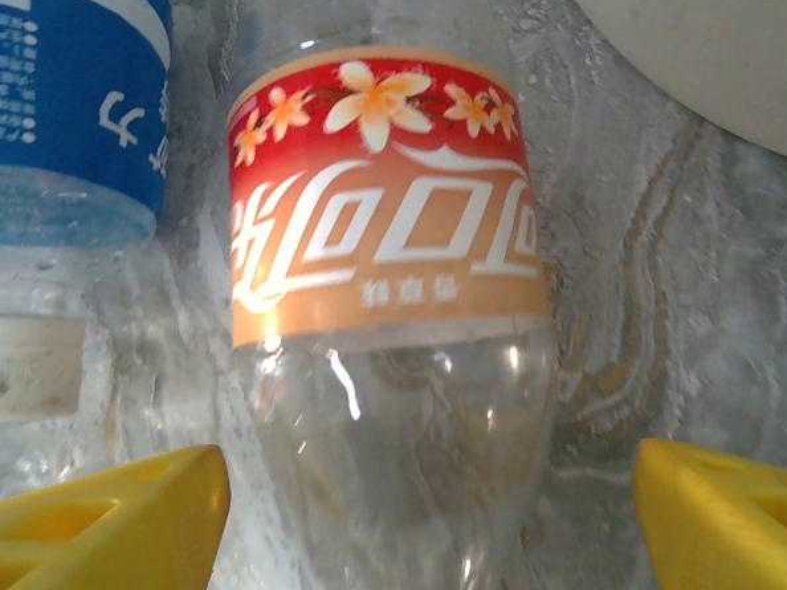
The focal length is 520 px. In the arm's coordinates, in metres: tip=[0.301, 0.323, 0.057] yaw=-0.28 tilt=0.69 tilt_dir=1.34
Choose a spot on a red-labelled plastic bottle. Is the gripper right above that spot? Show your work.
Red-labelled plastic bottle: pixel (384, 199)
Spot straight below the gripper: (436, 450)
Error right in the image ≈ -0.006 m
Error up in the image ≈ 0.042 m
Image right, in the arm's axes = (cos(yaw), sin(yaw)) = (cos(-0.28), sin(-0.28)) = (0.961, -0.276)
Image up, in the arm's axes = (-sin(yaw), cos(yaw)) = (0.276, 0.961)
Move = error right × image right + error up × image up = -0.006 × (0.961, -0.276) + 0.042 × (0.276, 0.961) = (0.006, 0.042) m
New position = tip + move = (0.301, 0.323) + (0.006, 0.042) = (0.307, 0.365) m
Length of the move = √(0.006² + 0.042²) = 0.042 m
Lined up (within 0.02 m)? 0.042 ≥ 0.02, so no
